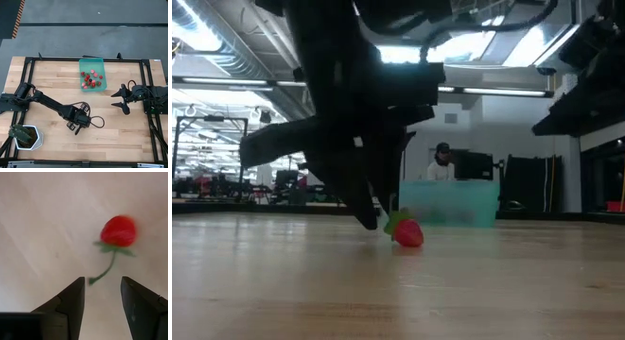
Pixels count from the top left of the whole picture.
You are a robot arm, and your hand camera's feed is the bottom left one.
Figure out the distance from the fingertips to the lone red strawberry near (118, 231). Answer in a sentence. From the end effector fingertips to the lone red strawberry near (118, 231) it is 3.8 cm.
